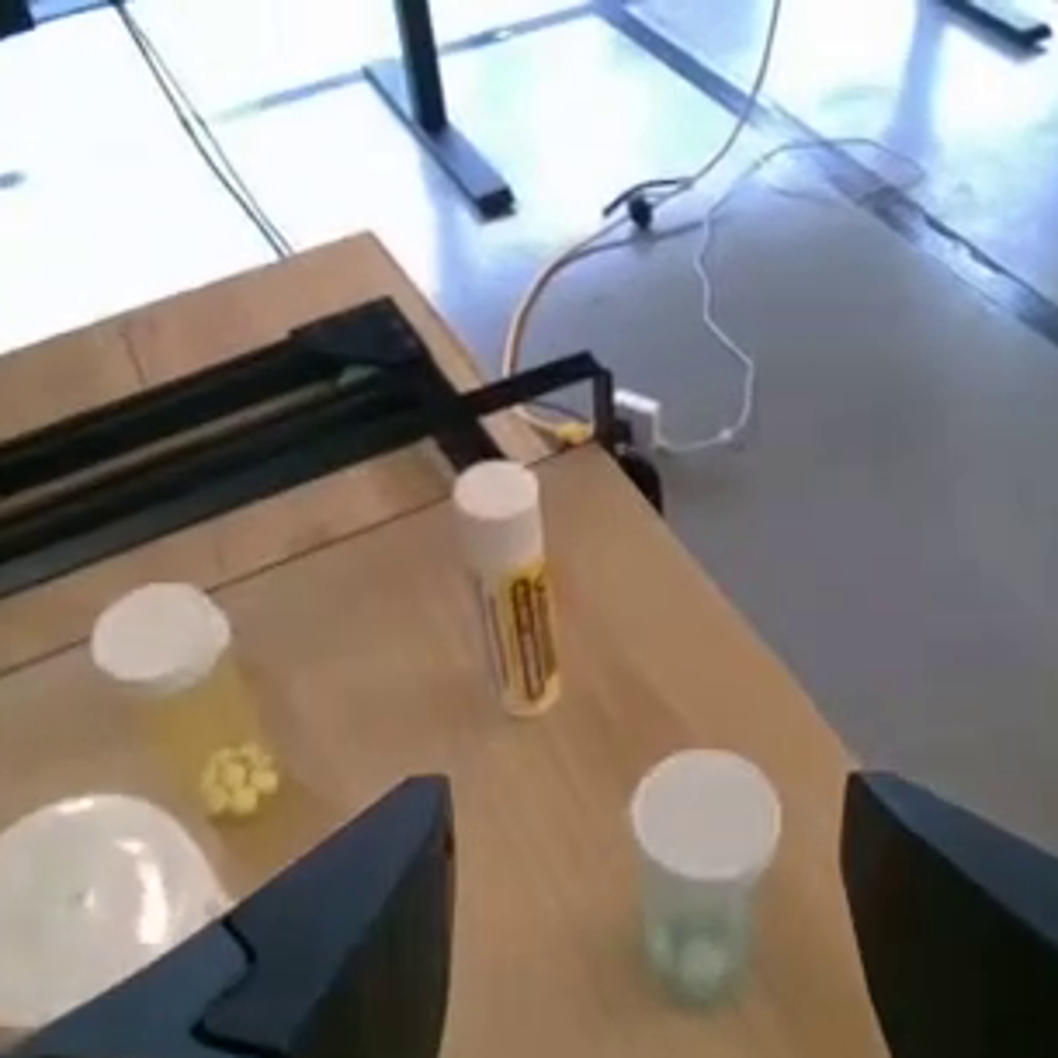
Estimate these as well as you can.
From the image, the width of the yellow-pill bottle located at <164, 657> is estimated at 23 mm.
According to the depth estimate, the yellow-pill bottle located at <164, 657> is 231 mm from the camera.
